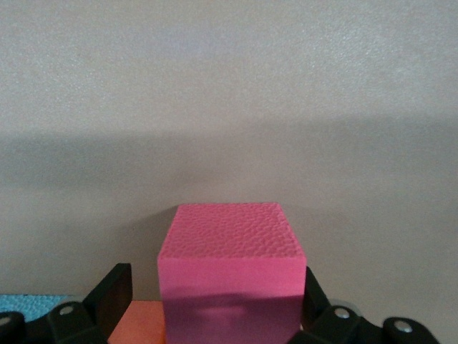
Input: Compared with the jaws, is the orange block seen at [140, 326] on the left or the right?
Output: Should be left.
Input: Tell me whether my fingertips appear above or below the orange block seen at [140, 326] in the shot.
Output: The fingertips appear above the orange block seen at [140, 326] in the shot.
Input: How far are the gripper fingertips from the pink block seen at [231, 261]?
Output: Approximately 2 inches.
